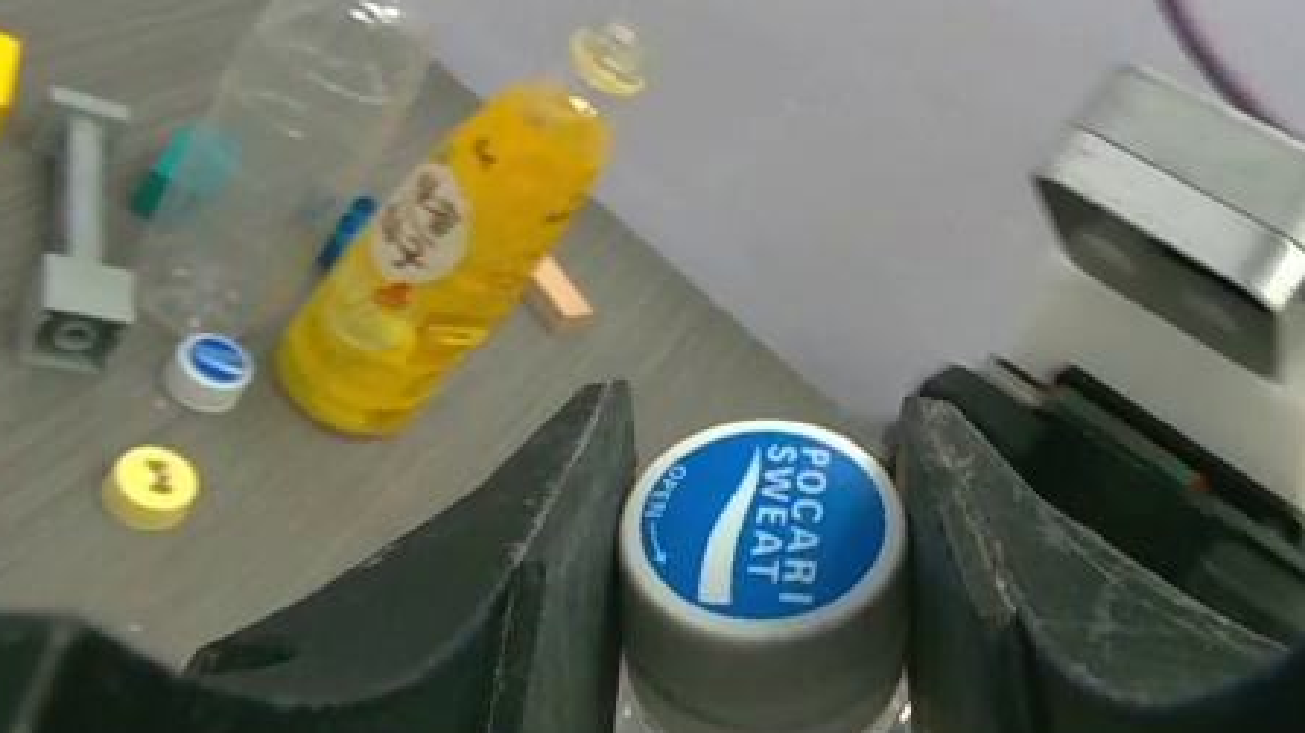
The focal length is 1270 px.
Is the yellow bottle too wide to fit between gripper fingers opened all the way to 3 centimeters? Yes
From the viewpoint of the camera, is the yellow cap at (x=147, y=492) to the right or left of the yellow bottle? Left
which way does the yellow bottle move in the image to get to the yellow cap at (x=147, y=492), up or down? Down
